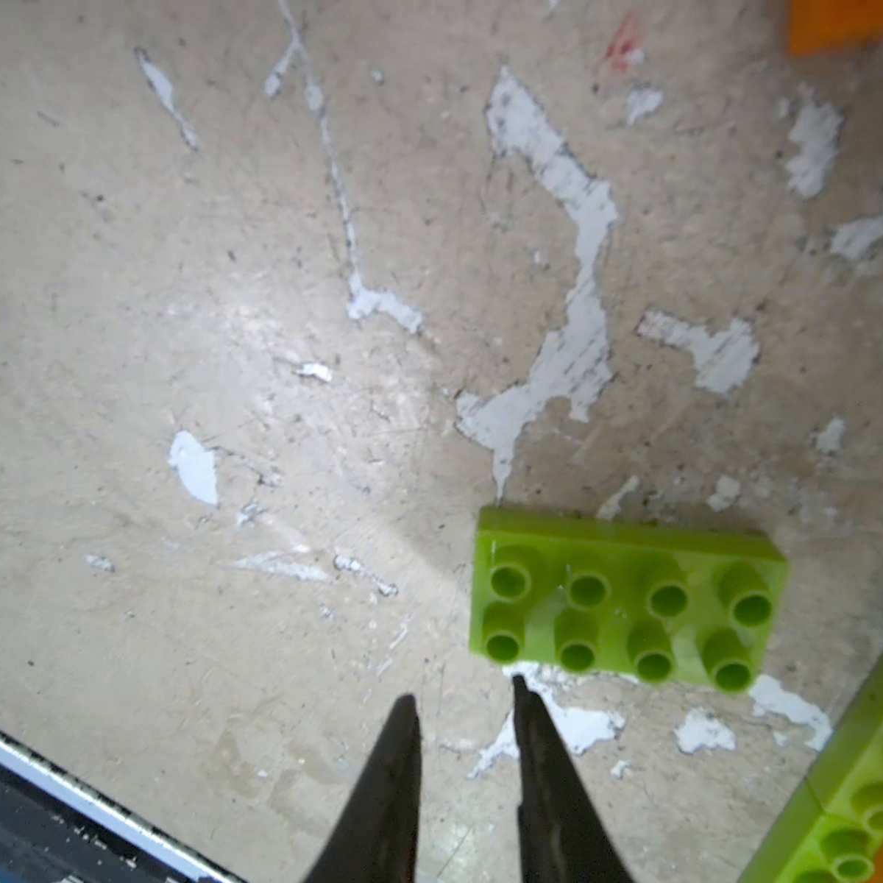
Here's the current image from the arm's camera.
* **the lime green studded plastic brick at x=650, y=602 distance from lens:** 100 millimeters.
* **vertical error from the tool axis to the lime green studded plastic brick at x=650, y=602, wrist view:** 16 millimeters up.
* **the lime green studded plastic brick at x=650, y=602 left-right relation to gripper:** Right.
